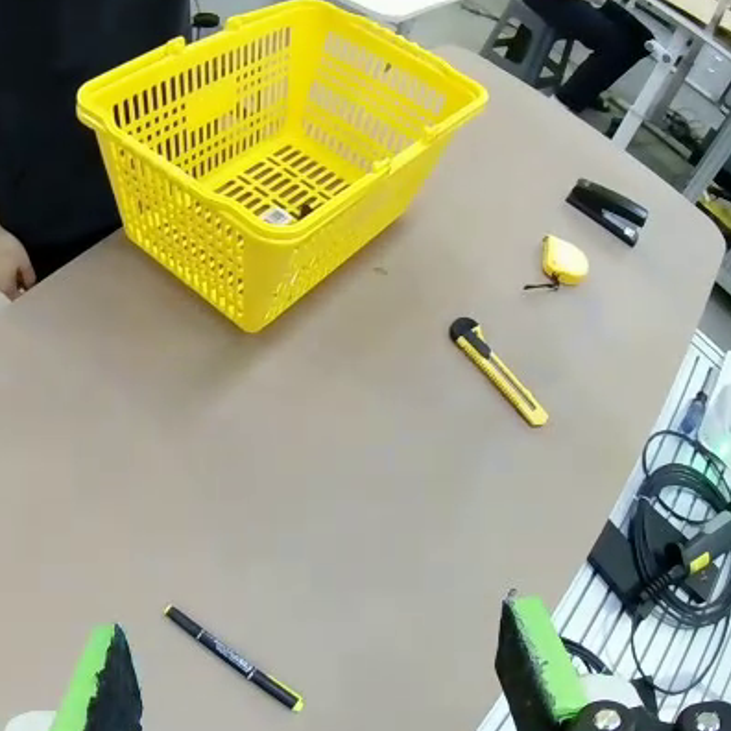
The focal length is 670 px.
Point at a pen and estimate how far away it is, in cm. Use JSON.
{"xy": [233, 659], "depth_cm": 50.7}
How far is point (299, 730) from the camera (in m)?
0.492
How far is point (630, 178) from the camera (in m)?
0.915
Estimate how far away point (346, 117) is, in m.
0.740
